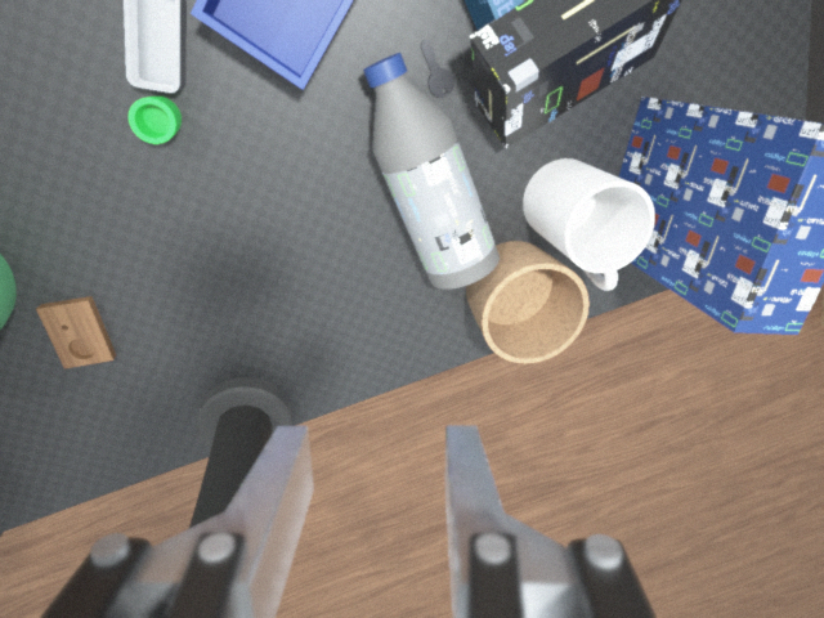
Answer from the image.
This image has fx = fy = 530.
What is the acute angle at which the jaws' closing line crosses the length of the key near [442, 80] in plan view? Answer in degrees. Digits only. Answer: 57
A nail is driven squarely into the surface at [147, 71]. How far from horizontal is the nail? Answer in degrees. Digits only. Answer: 89
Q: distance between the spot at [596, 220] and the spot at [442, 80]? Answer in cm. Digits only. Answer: 18.8
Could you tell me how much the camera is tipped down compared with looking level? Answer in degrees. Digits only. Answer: 62
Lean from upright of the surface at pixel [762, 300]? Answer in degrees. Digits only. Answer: 90
